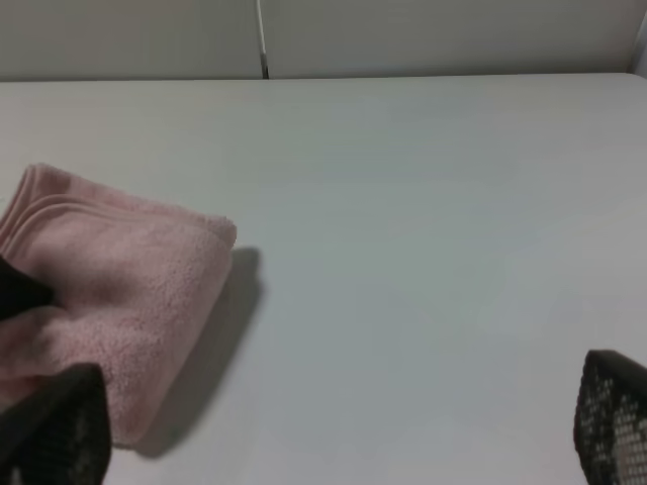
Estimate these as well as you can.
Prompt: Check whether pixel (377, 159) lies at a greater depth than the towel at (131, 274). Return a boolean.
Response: True

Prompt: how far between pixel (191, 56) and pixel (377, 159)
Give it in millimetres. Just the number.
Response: 256

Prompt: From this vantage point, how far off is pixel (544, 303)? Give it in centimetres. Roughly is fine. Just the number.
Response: 42

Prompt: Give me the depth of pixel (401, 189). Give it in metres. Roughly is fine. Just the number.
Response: 0.53

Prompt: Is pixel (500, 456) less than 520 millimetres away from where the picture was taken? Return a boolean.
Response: True

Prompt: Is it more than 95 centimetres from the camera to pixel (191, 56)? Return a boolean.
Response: False

